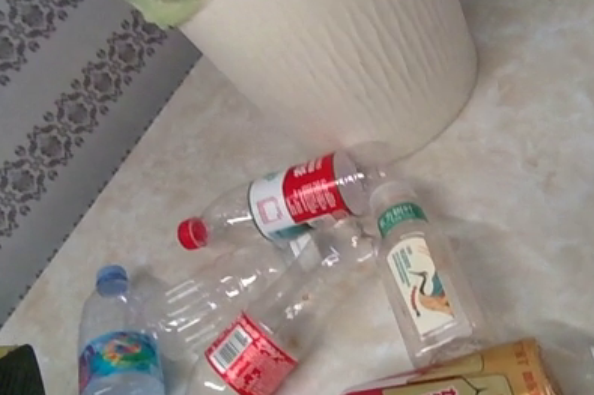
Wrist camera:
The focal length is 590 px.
Measured horizontally, which side edge of the photo is a shorter distance from the green collar: left or right?
right
In a left-to-right scan of the image, is the green collar met after or before the midpoint?
after
